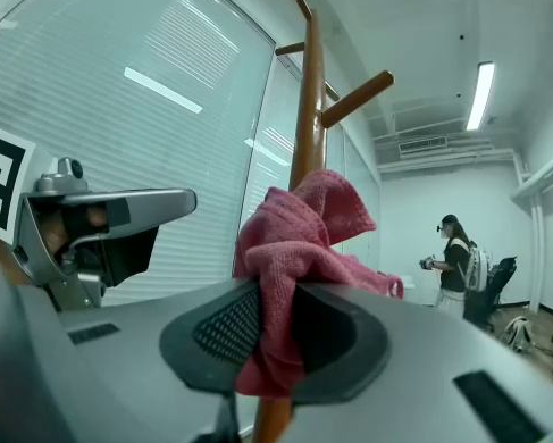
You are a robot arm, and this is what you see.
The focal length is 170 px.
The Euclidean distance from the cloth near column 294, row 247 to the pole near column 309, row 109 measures 0.143 meters.
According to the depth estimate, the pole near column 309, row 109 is 0.151 meters from the camera.
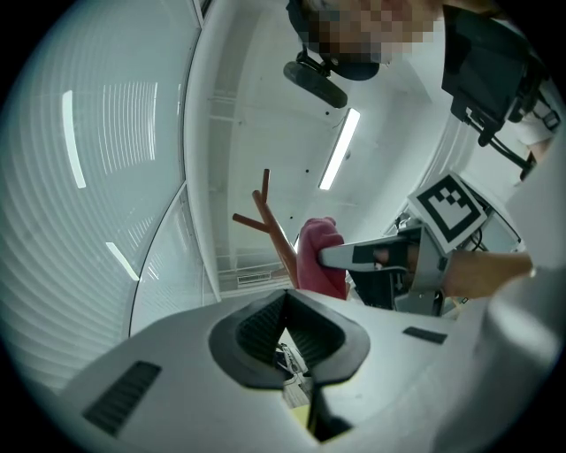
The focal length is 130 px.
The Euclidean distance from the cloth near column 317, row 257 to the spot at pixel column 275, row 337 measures 0.125 meters.
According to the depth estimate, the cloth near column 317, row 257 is 0.189 meters from the camera.
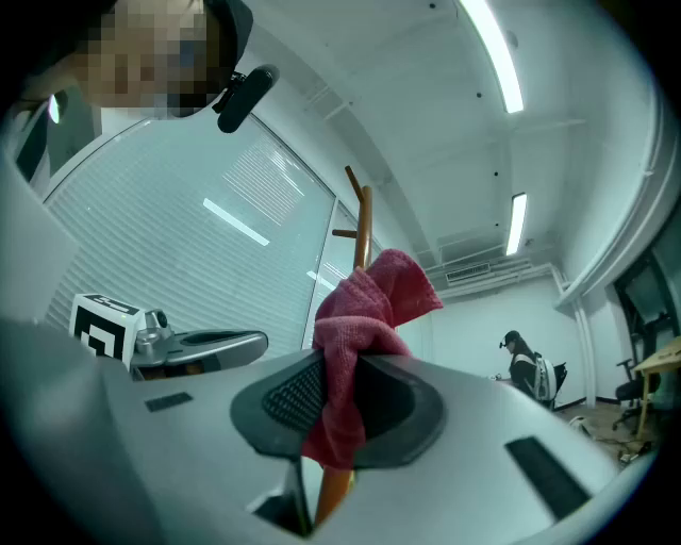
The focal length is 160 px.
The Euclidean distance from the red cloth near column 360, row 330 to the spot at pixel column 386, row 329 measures 0.017 meters.
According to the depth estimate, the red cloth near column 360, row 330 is 0.092 meters from the camera.
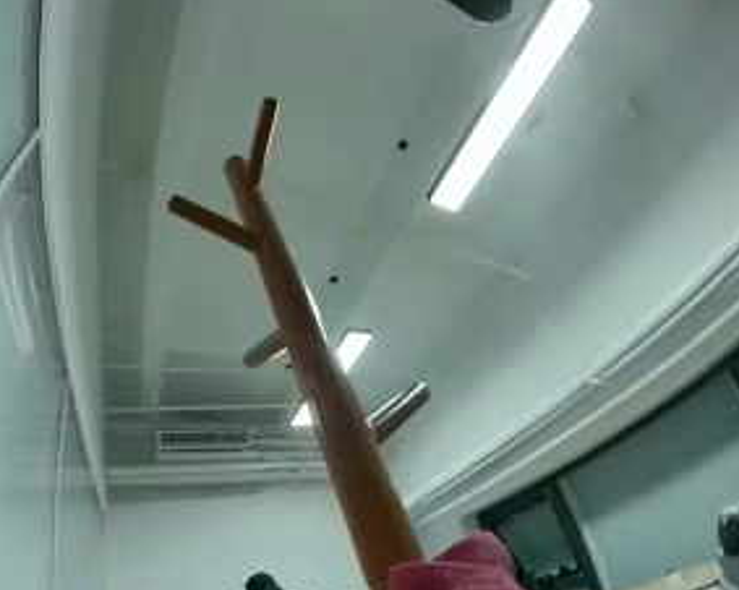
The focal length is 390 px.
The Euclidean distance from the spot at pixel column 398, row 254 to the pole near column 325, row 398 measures 2.517 meters.
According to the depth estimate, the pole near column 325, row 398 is 0.227 meters from the camera.
